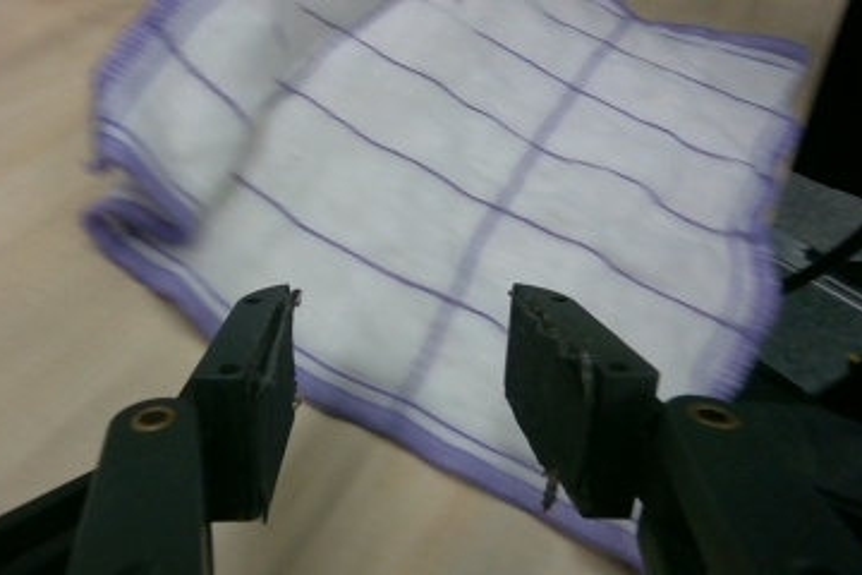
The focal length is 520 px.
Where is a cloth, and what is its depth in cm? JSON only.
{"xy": [398, 156], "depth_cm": 18.5}
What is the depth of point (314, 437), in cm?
13.2
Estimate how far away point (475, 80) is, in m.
0.22
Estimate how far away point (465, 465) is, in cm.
13.4
